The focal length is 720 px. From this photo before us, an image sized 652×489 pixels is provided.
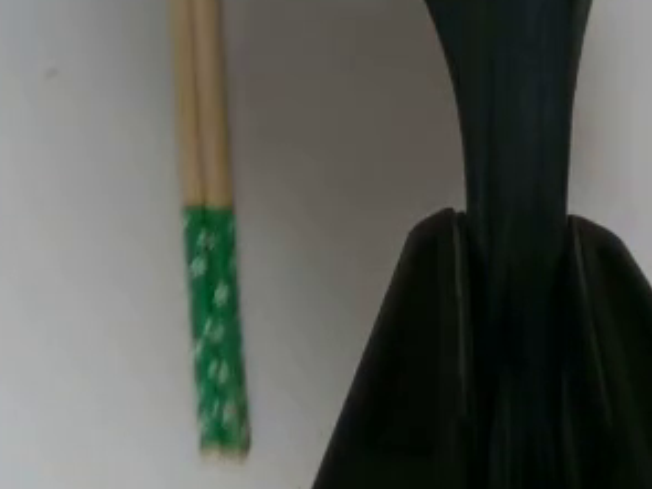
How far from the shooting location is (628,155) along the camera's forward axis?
0.668ft

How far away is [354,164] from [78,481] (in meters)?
0.13

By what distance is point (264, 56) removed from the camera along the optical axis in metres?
0.22

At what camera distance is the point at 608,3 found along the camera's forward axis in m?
0.20

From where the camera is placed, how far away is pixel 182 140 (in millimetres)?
221

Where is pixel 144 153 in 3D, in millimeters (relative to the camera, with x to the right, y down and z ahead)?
(-52, -27, 228)

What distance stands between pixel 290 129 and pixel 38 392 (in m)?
0.11

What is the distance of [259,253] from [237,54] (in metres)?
0.06

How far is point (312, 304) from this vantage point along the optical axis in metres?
0.22

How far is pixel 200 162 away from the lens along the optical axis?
0.726ft

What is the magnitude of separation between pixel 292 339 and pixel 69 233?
7.3 cm

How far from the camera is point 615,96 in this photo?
20.3cm

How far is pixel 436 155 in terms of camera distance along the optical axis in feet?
0.70

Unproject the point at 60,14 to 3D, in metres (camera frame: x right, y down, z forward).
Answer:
(-0.075, -0.067, 0.229)

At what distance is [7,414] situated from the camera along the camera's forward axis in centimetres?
23.9

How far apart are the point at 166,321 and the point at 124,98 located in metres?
0.07

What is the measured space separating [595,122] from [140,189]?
0.14 metres

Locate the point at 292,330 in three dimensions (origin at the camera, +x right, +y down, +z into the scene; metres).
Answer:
(-0.009, 0.026, 0.224)
